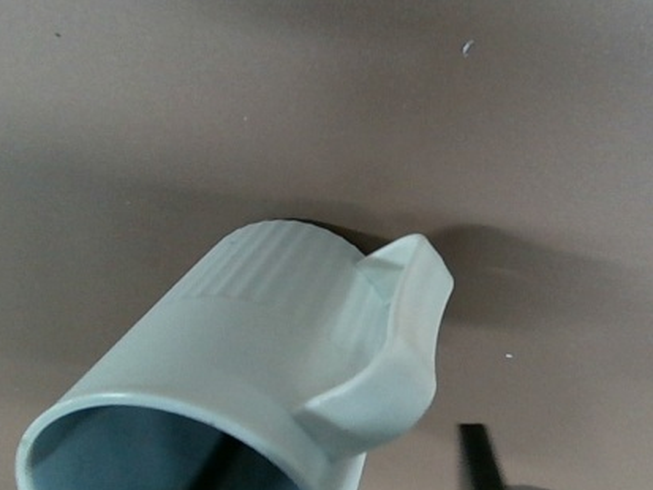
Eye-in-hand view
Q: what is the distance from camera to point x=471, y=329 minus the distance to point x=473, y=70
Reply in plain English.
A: Point x=471, y=329 is more remote from the camera than point x=473, y=70 by 4.2 centimetres.
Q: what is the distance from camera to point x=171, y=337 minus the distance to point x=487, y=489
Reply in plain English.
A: Point x=171, y=337 is more remote from the camera than point x=487, y=489 by 3.7 centimetres.
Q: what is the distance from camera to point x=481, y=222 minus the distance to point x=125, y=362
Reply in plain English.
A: Point x=481, y=222 is more remote from the camera than point x=125, y=362 by 5.1 centimetres.
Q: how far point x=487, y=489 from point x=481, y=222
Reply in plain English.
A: Between point x=487, y=489 and point x=481, y=222, the distance is 10.2 centimetres.
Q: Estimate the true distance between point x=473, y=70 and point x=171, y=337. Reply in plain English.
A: Straight-line distance, point x=473, y=70 to point x=171, y=337: 11.5 centimetres.
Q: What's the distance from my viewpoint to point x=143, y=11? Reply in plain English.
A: Point x=143, y=11 has a depth from the camera of 20.4 centimetres.
